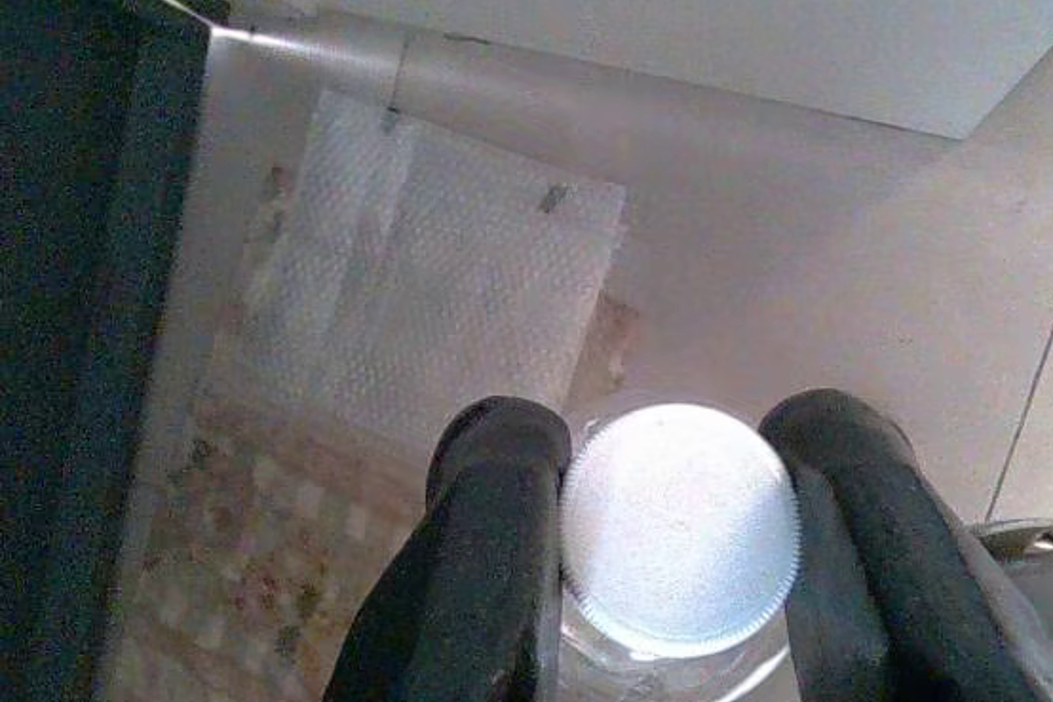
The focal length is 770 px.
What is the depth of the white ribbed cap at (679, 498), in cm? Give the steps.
Real size ≈ 2.8 cm
Endpoints: (679, 404), (679, 657)
Apparent size = 657 − 404 = 253 px
Depth = focal length × real size / apparent size = 770 × 2.8 / 253 = 8.5 cm
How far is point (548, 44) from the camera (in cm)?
58.9
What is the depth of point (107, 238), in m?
0.714
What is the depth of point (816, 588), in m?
0.079
